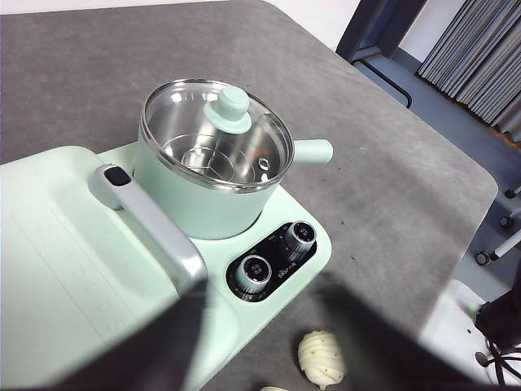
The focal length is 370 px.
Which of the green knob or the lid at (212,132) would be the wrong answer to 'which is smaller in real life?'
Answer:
The lid.
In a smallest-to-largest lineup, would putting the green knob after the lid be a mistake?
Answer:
Yes.
